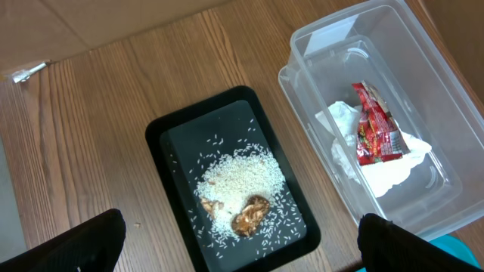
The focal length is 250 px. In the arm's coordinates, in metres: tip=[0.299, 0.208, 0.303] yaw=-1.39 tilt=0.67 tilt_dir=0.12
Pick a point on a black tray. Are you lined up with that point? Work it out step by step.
Black tray: at (224, 115)
Where the gripper would land if lowered vertically: (233, 198)
Error right in the image: about -0.018 m
Error up in the image: about 0.139 m
Image right, in the arm's axes = (cos(yaw), sin(yaw)) = (cos(-1.39), sin(-1.39)) = (0.180, -0.984)
Image up, in the arm's axes = (-sin(yaw), cos(yaw)) = (0.984, 0.180)
Move = error right * image right + error up * image up = -0.018 * (0.180, -0.984) + 0.139 * (0.984, 0.180) = (0.134, 0.043) m
Target = tip + move = (0.299, 0.208) + (0.134, 0.043) = (0.433, 0.251) m
Distance to move = sqrt(0.134^2 + 0.043^2) = 0.141 m
Lined up (within 0.02 m)? 0.141 >= 0.02, so no
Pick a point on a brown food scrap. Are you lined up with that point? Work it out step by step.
Brown food scrap: at (247, 220)
Where the gripper would land if lowered vertically: (233, 198)
Error right in the image: about 0.023 m
Error up in the image: about -0.032 m
Image right, in the arm's axes = (cos(yaw), sin(yaw)) = (cos(-1.39), sin(-1.39)) = (0.180, -0.984)
Image up, in the arm's axes = (-sin(yaw), cos(yaw)) = (0.984, 0.180)
Move = error right * image right + error up * image up = 0.023 * (0.180, -0.984) + (-0.032) * (0.984, 0.180) = (-0.027, -0.028) m
Target = tip + move = (0.299, 0.208) + (-0.027, -0.028) = (0.272, 0.180) m
Distance to move = sqrt((-0.027)^2 + (-0.028)^2) = 0.039 m
Lined up (within 0.02 m)? 0.039 >= 0.02, so no
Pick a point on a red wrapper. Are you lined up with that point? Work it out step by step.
Red wrapper: at (380, 143)
Where the gripper would land if lowered vertically: (233, 198)
Error right in the image: about 0.214 m
Error up in the image: about 0.082 m
Image right, in the arm's axes = (cos(yaw), sin(yaw)) = (cos(-1.39), sin(-1.39)) = (0.180, -0.984)
Image up, in the arm's axes = (-sin(yaw), cos(yaw)) = (0.984, 0.180)
Move = error right * image right + error up * image up = 0.214 * (0.180, -0.984) + 0.082 * (0.984, 0.180) = (0.119, -0.196) m
Target = tip + move = (0.299, 0.208) + (0.119, -0.196) = (0.418, 0.012) m
Distance to move = sqrt(0.119^2 + (-0.196)^2) = 0.229 m
Lined up (within 0.02 m)? 0.229 >= 0.02, so no
